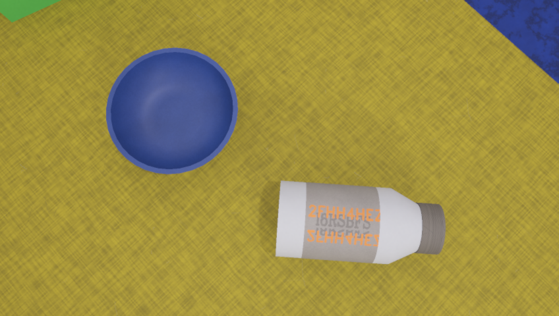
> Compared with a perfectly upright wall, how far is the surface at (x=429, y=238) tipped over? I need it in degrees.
63 deg
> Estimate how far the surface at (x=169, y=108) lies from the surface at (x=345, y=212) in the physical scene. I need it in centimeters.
13.8cm
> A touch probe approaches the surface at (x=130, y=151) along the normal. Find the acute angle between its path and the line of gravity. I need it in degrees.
68 deg
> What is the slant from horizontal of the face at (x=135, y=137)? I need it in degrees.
45 deg
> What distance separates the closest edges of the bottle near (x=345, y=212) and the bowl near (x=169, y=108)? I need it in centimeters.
4.0cm
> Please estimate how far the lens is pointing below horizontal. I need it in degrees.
78 deg
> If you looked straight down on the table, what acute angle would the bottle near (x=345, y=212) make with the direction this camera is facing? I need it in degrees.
86 deg
